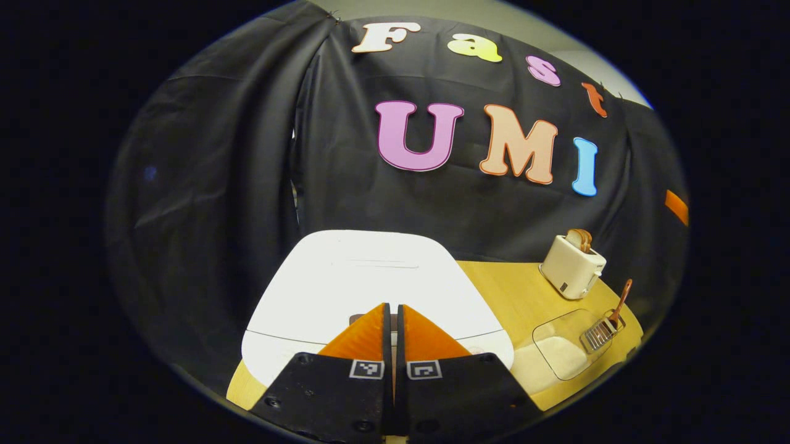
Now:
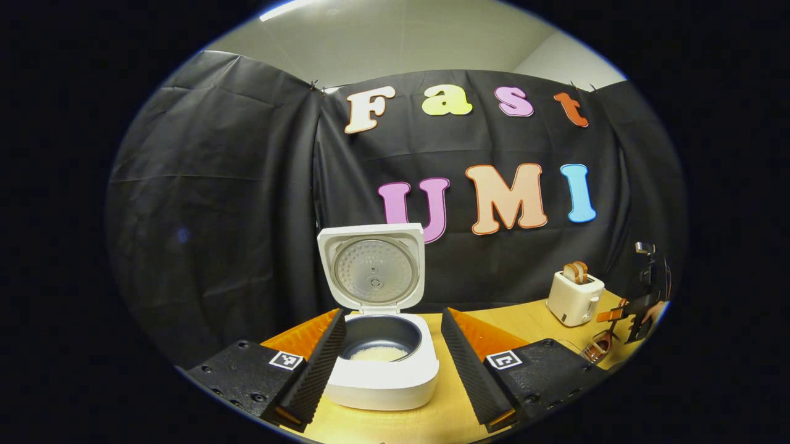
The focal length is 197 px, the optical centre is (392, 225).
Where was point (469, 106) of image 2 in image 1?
[499, 57]
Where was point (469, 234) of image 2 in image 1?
[473, 171]
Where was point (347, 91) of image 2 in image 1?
[365, 21]
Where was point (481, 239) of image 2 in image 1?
[485, 180]
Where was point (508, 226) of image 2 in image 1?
[516, 172]
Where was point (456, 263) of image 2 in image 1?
[451, 202]
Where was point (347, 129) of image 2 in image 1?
[355, 49]
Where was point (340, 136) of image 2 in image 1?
[345, 55]
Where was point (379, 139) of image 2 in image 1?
[391, 60]
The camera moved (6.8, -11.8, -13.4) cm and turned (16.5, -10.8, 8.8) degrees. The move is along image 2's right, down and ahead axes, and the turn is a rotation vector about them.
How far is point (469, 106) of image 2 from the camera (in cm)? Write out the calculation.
Same point in image 1: (499, 57)
Lens distortion: too large to triangulate
Depth by eye: about 66.9 cm
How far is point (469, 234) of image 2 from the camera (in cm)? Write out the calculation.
Same point in image 1: (473, 171)
Lens distortion: too large to triangulate
Depth by eye: about 72.8 cm
